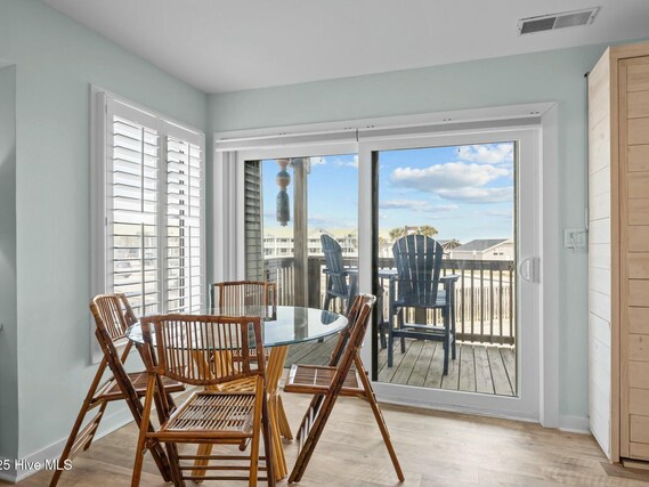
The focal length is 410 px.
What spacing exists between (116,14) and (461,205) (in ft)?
8.08

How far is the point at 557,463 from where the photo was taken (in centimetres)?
223

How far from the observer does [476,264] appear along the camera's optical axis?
9.75 feet

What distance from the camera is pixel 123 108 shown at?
2.69 meters

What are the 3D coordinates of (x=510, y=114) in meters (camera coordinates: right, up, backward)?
(1.23, 0.86, -2.72)

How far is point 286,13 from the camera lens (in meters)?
2.30

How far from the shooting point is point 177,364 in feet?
5.46

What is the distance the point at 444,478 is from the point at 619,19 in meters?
2.68

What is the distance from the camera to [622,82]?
217 centimetres

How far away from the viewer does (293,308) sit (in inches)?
108

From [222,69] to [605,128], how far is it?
8.26 ft

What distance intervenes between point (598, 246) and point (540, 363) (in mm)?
877

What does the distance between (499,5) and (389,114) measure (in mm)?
1023

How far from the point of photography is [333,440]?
2.49 m

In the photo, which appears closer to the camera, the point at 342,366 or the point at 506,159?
the point at 342,366

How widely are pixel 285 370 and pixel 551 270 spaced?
2.21 metres

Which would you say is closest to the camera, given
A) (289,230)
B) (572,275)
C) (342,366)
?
(342,366)

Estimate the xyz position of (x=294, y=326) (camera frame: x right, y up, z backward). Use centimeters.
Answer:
(-15, -43, -216)

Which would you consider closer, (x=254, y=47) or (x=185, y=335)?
(x=185, y=335)

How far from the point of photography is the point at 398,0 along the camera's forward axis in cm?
217

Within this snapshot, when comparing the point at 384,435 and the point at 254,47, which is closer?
the point at 384,435

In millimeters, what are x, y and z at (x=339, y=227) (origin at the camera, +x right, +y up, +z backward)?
(121, 129, -3344)

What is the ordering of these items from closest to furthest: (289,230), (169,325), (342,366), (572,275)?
(169,325)
(342,366)
(572,275)
(289,230)
